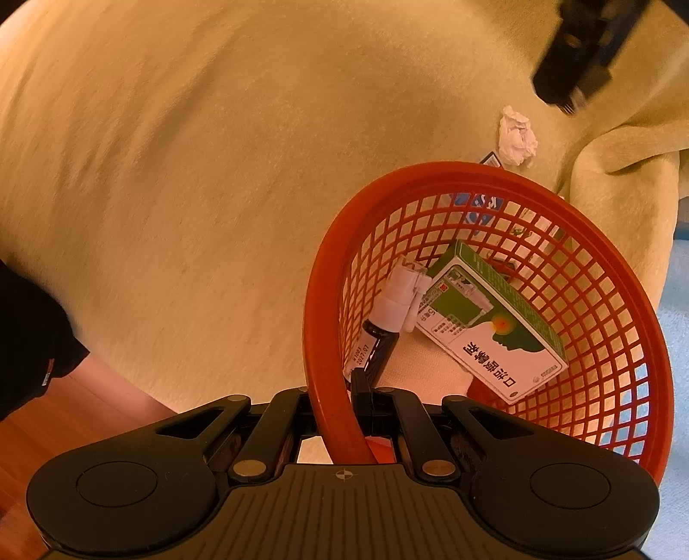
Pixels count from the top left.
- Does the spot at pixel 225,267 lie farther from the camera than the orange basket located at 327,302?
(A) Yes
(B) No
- A
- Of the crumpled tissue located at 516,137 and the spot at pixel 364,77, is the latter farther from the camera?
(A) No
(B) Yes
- A
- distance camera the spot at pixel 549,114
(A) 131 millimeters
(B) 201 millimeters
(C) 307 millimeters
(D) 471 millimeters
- C
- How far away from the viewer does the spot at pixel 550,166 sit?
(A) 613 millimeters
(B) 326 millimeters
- B
